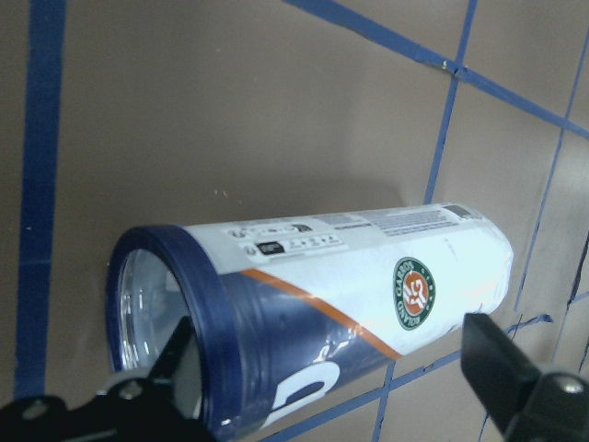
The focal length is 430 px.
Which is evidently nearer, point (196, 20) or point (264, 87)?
point (196, 20)

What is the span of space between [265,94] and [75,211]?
0.093m

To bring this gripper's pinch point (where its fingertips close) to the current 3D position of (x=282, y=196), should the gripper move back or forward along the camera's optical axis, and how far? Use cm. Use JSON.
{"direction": "forward", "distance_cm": 5.5}

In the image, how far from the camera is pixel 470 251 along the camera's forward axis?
0.217 m

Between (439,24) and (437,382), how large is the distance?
1.000 feet

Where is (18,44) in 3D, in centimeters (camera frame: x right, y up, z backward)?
(-8.5, 5.3, -12.9)

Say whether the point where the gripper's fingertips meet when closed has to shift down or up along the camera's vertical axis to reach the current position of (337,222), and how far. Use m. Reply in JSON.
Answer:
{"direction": "up", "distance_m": 0.037}

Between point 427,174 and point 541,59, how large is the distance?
0.186 meters

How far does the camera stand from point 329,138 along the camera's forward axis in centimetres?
22.7

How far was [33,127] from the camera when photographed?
0.136 metres

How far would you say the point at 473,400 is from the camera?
0.474m

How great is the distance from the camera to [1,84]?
5.05 inches

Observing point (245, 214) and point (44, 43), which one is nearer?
point (44, 43)

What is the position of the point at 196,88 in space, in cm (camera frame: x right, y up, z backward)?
(-4.2, 5.2, -17.0)

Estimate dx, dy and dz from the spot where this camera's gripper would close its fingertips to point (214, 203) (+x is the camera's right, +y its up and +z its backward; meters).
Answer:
(-0.050, 0.046, -0.029)

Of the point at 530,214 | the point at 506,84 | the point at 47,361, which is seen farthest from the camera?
the point at 530,214

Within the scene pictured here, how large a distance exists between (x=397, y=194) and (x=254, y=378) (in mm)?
186

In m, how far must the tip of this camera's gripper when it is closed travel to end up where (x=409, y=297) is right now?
0.037

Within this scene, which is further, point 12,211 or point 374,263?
point 374,263

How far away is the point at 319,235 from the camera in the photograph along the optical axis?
0.537 ft

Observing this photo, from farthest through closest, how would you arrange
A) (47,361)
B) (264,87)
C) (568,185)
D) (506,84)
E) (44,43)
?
(568,185)
(506,84)
(264,87)
(47,361)
(44,43)

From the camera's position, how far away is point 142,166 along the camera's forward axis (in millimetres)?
163

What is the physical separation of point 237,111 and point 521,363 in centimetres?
14.0

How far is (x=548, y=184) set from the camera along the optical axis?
0.469 m

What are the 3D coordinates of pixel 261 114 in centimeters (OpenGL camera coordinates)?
(-1.8, 4.7, -19.4)

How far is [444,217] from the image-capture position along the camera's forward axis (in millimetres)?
228

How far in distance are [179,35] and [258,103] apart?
0.044 metres
